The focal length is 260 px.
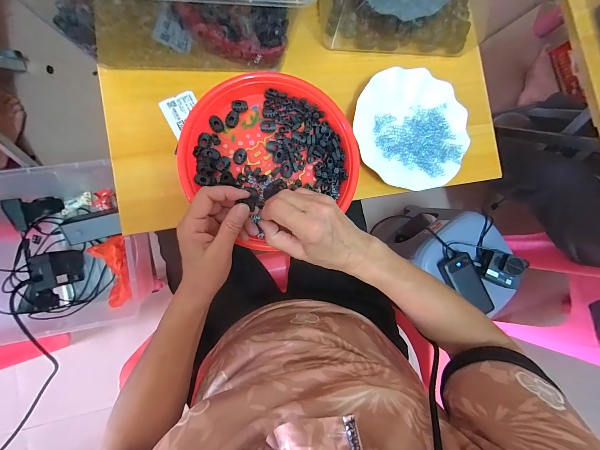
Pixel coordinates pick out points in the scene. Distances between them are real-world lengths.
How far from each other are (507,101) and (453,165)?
1.01 metres

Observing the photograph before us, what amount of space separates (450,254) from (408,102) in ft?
1.29

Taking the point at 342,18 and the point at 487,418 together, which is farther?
the point at 342,18

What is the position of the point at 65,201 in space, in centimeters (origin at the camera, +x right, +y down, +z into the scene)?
(-53.0, -5.4, 59.3)

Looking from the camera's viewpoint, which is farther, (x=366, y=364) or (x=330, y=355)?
(x=330, y=355)

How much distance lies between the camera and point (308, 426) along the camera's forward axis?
19.2 centimetres

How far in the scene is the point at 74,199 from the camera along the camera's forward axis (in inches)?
23.29

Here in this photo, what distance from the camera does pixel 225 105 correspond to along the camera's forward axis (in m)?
0.37

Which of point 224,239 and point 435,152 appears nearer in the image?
point 224,239

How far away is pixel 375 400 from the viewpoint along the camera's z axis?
23.0 centimetres

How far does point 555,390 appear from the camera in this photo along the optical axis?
0.797ft

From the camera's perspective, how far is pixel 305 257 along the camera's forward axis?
285mm

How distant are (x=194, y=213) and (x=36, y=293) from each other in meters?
0.52

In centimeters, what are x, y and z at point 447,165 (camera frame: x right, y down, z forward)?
(22.8, -9.2, 40.5)

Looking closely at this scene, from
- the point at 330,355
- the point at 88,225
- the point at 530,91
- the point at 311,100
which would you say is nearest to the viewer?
the point at 330,355

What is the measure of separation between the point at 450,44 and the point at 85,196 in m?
0.79

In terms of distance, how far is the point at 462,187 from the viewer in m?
1.01

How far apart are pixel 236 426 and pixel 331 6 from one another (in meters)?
0.54

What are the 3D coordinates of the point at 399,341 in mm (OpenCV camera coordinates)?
(183, 214, 481)

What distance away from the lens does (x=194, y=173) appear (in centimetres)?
35.1

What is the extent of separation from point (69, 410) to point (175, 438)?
0.88 meters

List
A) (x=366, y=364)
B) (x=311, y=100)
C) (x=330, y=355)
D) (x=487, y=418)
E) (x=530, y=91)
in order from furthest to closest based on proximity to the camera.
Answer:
(x=530, y=91) → (x=311, y=100) → (x=330, y=355) → (x=366, y=364) → (x=487, y=418)

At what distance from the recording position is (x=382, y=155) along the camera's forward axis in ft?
1.33
